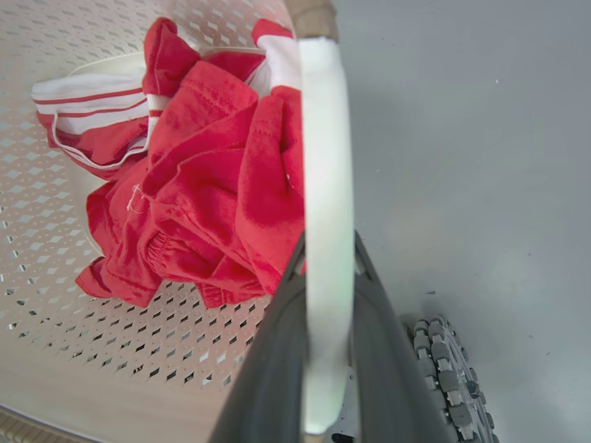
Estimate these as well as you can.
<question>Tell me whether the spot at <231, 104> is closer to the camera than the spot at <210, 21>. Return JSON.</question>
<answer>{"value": true}</answer>
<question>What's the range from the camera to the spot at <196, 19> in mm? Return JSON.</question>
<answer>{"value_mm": 209}</answer>
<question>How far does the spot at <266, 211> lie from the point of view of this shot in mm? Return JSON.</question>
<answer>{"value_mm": 149}</answer>
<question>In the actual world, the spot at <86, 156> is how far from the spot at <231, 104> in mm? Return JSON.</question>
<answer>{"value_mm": 172}</answer>
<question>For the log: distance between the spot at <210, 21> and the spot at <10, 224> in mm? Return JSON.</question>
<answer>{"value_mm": 248}</answer>
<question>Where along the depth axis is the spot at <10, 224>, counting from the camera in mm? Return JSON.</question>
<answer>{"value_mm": 279}</answer>
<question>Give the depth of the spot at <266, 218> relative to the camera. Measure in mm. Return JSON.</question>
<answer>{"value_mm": 148}</answer>
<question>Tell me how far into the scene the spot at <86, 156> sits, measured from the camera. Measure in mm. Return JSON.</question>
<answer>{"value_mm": 274}</answer>
